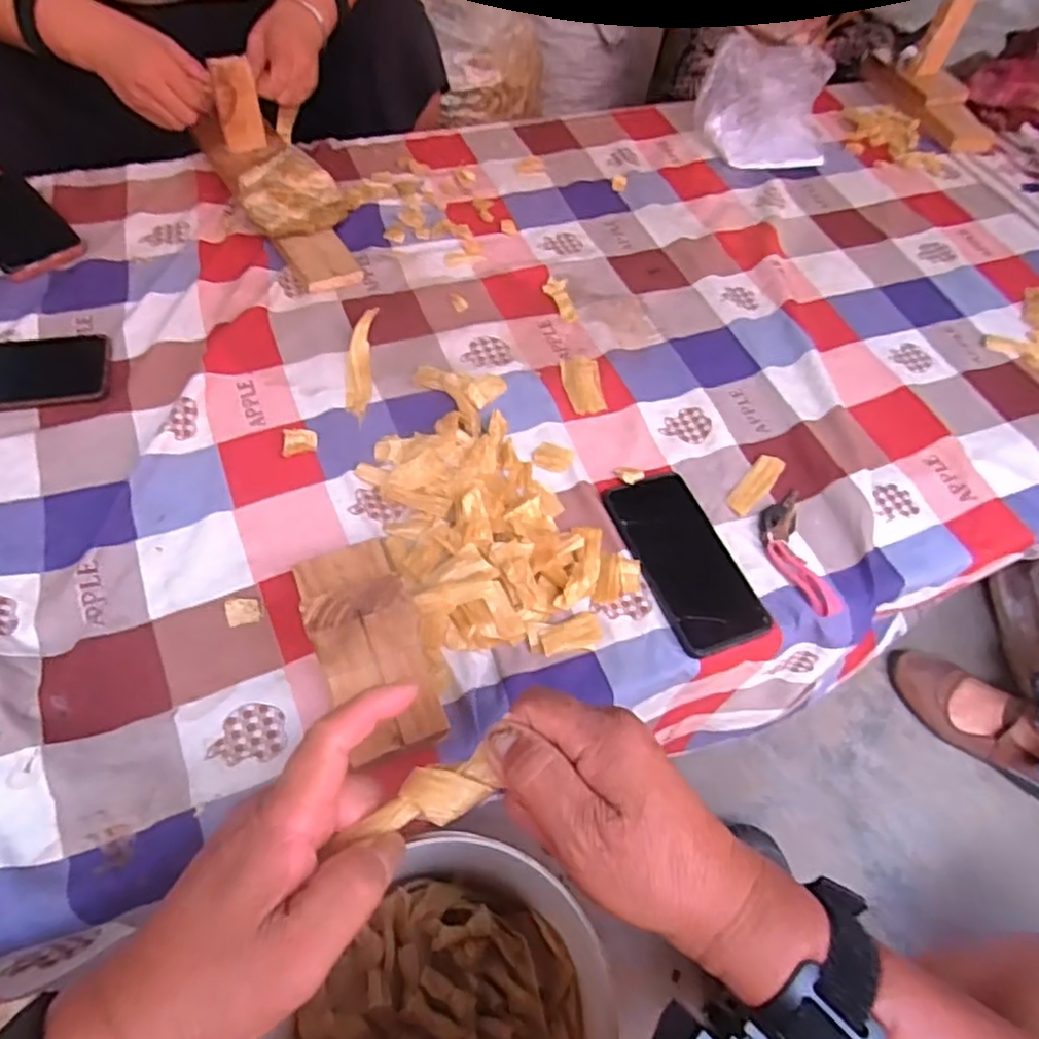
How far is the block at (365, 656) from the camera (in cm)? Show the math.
Edges: (339, 549), (407, 746)
True size ~ 14.4 cm
Size in pixels = sqrt((407 - 339)**2 + (746 - 549)**2) = 208 px
Focal length ~ 690 px
Distance from the camera = focal length * true size / size in pixels = 690 * 14.4 / 208 = 47.8 cm
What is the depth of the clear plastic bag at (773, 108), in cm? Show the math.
Edges: (699, 87), (825, 86)
True size ~ 17.3 cm
Size in pixels = sqrt((825 - 699)**2 + (87 - 86)**2) = 126 px
Distance from the camera = focal length * true size / size in pixels = 690 * 17.3 / 126 = 94.7 cm
